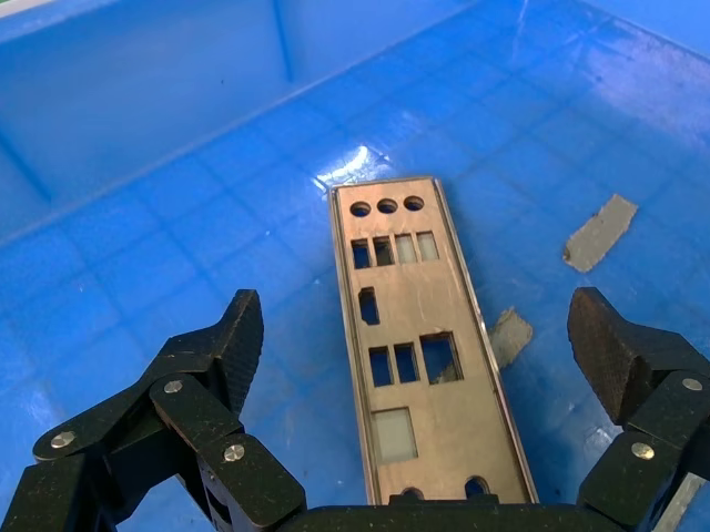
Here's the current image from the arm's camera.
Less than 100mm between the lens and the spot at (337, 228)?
no
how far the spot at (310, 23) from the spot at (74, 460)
Roughly 215mm.
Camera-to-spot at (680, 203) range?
Maybe 209mm.
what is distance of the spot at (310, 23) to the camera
Roughly 237mm.
